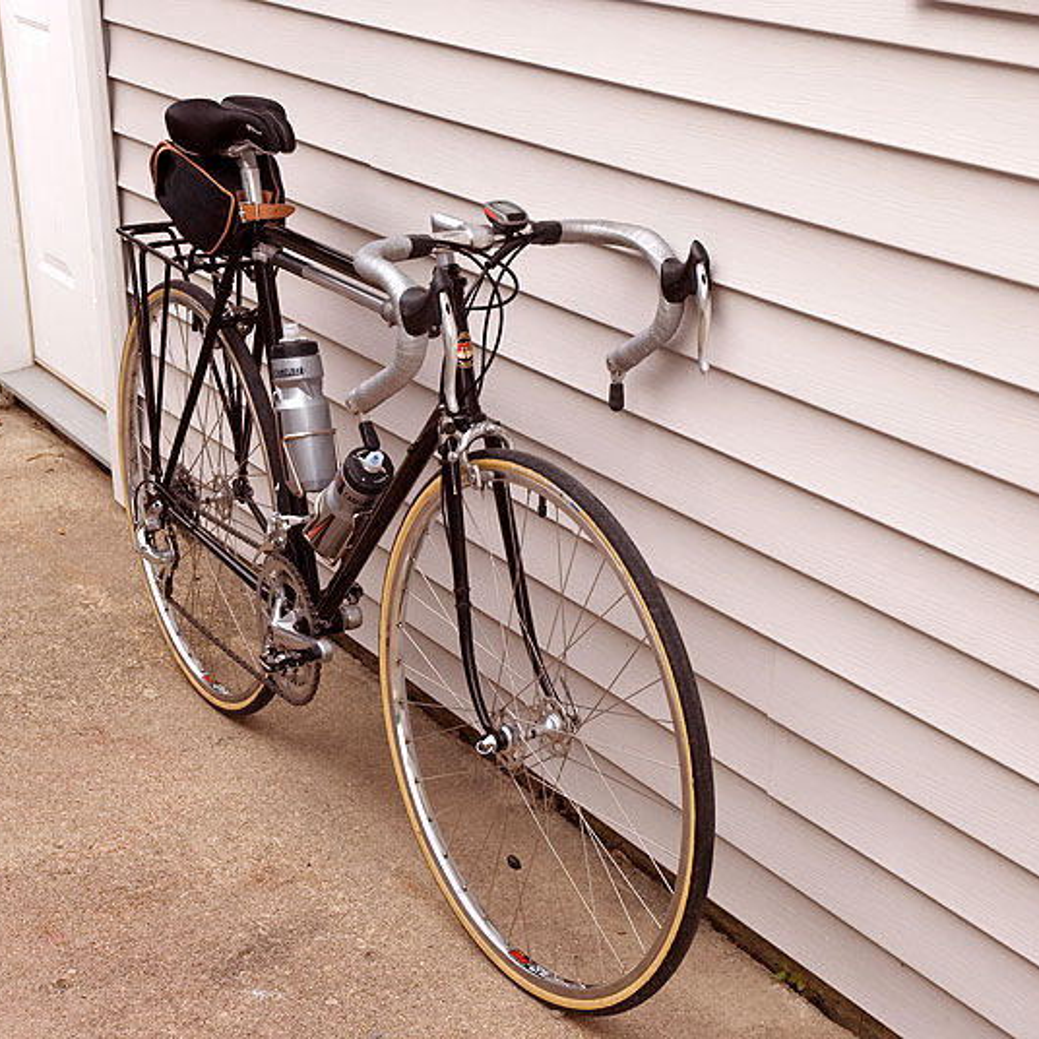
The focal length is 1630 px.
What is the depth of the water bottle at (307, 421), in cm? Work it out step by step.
Opposite edges: (289, 328), (317, 493)
Actual span: about 27.6 cm
Span in pixels = sqrt((317 - 289)^2 + (493 - 328)^2) = 167 px
Distance from the camera = focal length * actual span / span in pixels = 1630 * 27.6 / 167 = 269.4 cm
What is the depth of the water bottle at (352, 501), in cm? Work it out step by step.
Opposite edges: (383, 451), (314, 551)
Actual span: about 19.2 cm
Span in pixels = sqrt((383 - 314)^2 + (551 - 451)^2) = 121 px
Distance from the camera = focal length * actual span / span in pixels = 1630 * 19.2 / 121 = 258.6 cm
